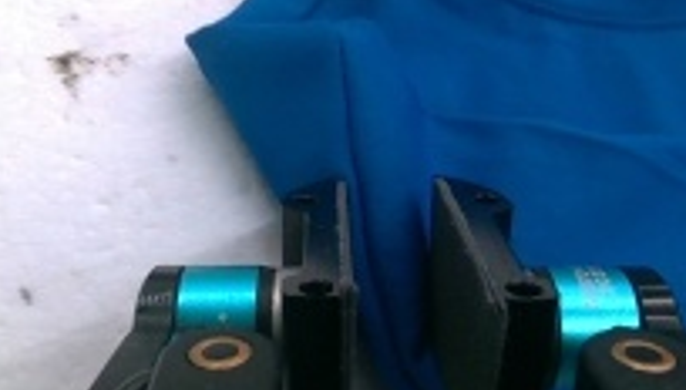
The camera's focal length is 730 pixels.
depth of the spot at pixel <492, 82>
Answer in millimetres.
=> about 137 millimetres
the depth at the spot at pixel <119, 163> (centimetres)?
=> about 11.9 centimetres
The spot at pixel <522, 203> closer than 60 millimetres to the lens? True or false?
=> false
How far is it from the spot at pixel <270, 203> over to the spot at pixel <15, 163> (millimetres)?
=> about 42 millimetres
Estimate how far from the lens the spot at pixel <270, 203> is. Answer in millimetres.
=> about 111 millimetres
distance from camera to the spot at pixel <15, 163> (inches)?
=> about 4.5 inches
